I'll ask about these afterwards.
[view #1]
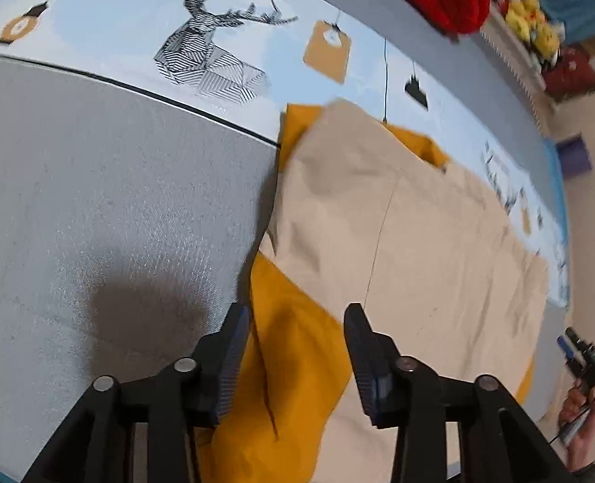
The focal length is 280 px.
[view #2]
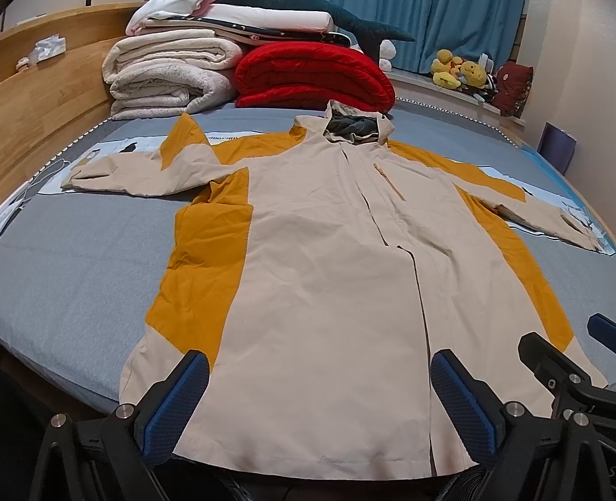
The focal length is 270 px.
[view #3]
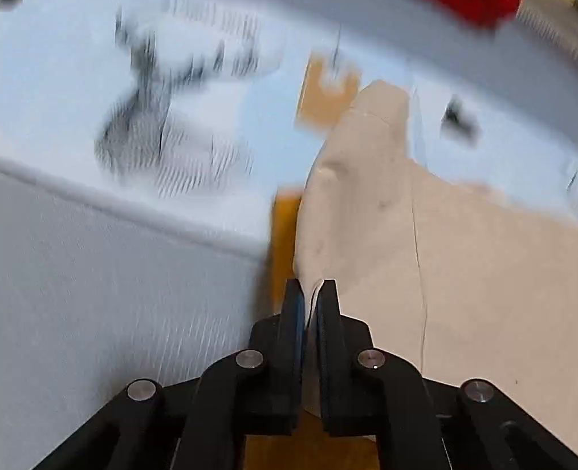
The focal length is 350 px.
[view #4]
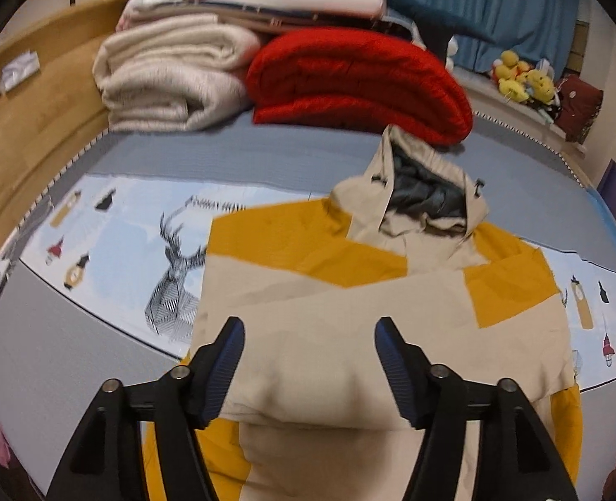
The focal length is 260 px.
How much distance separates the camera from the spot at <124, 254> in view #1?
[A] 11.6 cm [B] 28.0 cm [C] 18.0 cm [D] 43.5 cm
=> [C]
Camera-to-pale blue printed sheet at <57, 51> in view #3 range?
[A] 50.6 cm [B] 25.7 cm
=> [B]
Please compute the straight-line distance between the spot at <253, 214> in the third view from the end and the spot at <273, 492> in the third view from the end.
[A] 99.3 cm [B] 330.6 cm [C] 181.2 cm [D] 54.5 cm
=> [D]
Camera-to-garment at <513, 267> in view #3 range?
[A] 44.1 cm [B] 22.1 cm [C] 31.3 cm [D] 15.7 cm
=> [B]
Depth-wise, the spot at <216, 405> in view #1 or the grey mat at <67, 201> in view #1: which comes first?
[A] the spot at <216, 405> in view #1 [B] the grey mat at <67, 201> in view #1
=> [A]
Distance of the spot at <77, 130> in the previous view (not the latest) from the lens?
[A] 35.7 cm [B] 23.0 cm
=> [B]
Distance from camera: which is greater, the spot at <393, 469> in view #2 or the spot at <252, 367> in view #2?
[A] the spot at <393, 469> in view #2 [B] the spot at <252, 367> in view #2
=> [B]
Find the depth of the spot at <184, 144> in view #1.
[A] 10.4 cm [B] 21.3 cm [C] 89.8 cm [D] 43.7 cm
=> [B]
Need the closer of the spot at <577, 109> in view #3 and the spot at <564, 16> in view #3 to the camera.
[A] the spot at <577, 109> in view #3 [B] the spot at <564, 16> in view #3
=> [A]
